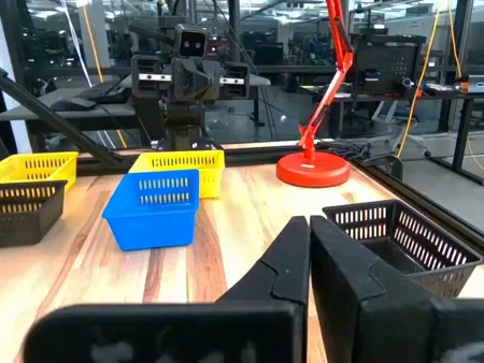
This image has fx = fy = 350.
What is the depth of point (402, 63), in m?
2.449
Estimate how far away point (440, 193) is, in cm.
280.4
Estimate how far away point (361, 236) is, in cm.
47.1
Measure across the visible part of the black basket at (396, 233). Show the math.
Actual size ≈ 16.3 cm
Edges: (352, 204), (466, 280)
Apparent size = √((466 - 352)² + (280 - 204)²) = 137 px
